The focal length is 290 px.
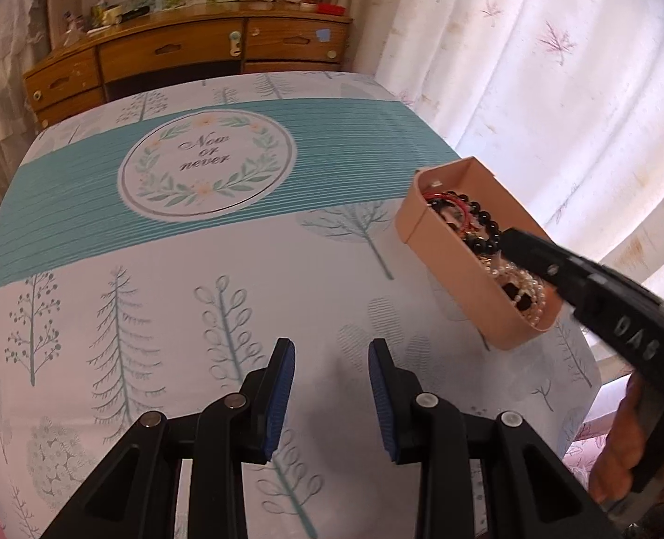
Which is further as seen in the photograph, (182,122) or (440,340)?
(182,122)

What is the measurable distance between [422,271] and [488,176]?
5.76 inches

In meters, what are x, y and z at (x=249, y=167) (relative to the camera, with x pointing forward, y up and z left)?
(0.272, 0.104, 0.084)

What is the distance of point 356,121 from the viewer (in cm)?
36.2

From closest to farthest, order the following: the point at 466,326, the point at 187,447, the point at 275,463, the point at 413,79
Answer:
the point at 187,447
the point at 275,463
the point at 466,326
the point at 413,79

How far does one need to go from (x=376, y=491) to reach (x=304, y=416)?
7.1 centimetres

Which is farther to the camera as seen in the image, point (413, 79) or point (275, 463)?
point (413, 79)

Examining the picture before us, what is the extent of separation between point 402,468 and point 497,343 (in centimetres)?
12.9

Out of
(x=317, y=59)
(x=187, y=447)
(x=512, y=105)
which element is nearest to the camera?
(x=187, y=447)

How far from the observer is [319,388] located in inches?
6.86

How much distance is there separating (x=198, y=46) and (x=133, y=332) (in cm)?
90.9

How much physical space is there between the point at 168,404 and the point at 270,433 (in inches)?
4.82

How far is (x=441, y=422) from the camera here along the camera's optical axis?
6.8cm

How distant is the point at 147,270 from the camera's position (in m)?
0.19

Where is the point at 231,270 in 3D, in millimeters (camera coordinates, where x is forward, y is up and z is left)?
(208, -1, 76)

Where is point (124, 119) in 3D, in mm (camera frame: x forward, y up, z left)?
(295, 218, 303)

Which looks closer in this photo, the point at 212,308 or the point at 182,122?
the point at 212,308

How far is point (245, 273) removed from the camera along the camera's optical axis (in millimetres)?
208

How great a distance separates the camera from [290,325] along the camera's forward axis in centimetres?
19.4

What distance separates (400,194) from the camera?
0.29 metres

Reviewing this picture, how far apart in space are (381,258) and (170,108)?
1.197 feet

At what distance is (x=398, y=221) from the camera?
25.4cm

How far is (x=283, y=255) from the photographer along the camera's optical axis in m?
0.22
